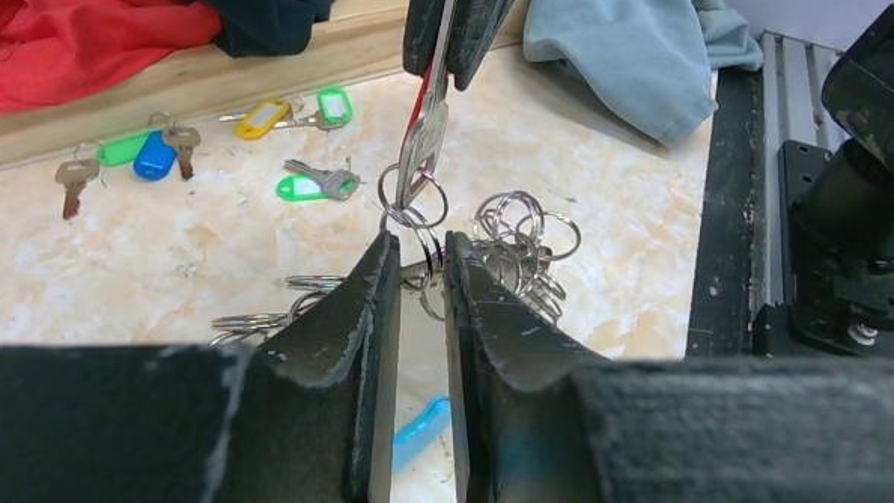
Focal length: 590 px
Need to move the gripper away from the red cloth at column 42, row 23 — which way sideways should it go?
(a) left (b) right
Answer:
(b) right
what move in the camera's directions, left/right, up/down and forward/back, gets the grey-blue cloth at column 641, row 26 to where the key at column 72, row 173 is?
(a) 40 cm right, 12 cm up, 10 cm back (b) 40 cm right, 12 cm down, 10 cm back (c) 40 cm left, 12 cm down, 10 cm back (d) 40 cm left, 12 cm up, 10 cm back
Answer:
(c) 40 cm left, 12 cm down, 10 cm back
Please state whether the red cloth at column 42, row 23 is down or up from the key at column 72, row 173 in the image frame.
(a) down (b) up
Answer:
(b) up
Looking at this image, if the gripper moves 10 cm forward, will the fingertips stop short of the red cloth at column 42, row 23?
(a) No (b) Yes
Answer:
(b) Yes
